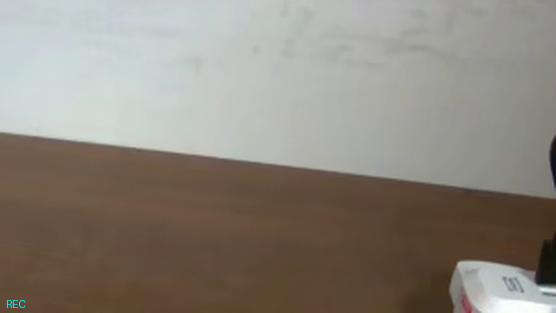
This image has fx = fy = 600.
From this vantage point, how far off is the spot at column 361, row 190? 601 millimetres from the camera.
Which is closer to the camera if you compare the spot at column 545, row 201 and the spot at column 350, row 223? Pretty sure it's the spot at column 350, row 223.
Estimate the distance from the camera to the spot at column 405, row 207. Its depth is about 578 millimetres.
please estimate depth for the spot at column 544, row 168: 628 millimetres.
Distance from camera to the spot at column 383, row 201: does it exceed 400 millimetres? yep
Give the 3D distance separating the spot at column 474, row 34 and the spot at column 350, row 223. The distance is about 206 millimetres.
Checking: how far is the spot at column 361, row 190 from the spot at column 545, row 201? Straight line: 184 millimetres.
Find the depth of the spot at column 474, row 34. The depth is 580 millimetres.
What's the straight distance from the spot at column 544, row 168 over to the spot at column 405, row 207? They're about 152 millimetres apart.
